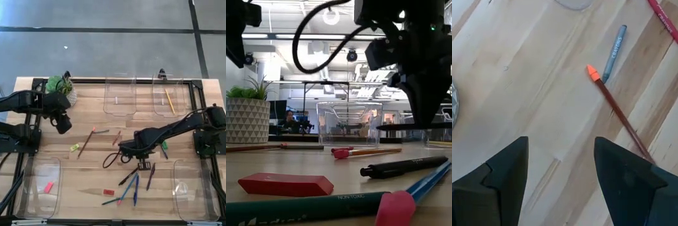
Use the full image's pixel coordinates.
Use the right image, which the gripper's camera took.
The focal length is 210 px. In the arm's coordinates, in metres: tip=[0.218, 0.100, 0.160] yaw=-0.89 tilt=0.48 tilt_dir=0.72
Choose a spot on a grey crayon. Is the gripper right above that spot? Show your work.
Grey crayon: pixel (614, 50)
Where the gripper would land: (556, 141)
Offset right in the picture ≈ 0.081 m
Offset up in the picture ≈ 0.125 m
Picture right, in the arm's axes = (cos(yaw), sin(yaw)) = (cos(-0.89), sin(-0.89)) = (0.629, -0.777)
Picture up, in the arm's axes = (-sin(yaw), cos(yaw)) = (0.777, 0.629)
Move = offset right × picture right + offset up × picture up = 0.081 × (0.629, -0.777) + 0.125 × (0.777, 0.629) = (0.148, 0.016) m
Goal = tip + move = (0.218, 0.100) + (0.148, 0.016) = (0.366, 0.116) m
Length of the move = √(0.148² + 0.016²) = 0.149 m
Lined up (within 0.02 m)? 0.149 ≥ 0.02, so no
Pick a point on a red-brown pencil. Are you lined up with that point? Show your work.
Red-brown pencil: pixel (618, 109)
Where the gripper would land: (556, 141)
Offset right in the picture ≈ 0.084 m
Offset up in the picture ≈ 0.043 m
Picture right, in the arm's axes = (cos(yaw), sin(yaw)) = (cos(-0.89), sin(-0.89)) = (0.629, -0.777)
Picture up, in the arm's axes = (-sin(yaw), cos(yaw)) = (0.777, 0.629)
Move = offset right × picture right + offset up × picture up = 0.084 × (0.629, -0.777) + 0.043 × (0.777, 0.629) = (0.086, -0.038) m
Goal = tip + move = (0.218, 0.100) + (0.086, -0.038) = (0.304, 0.062) m
Length of the move = √(0.086² + (-0.038)²) = 0.094 m
Lined up (within 0.02 m)? 0.094 ≥ 0.02, so no
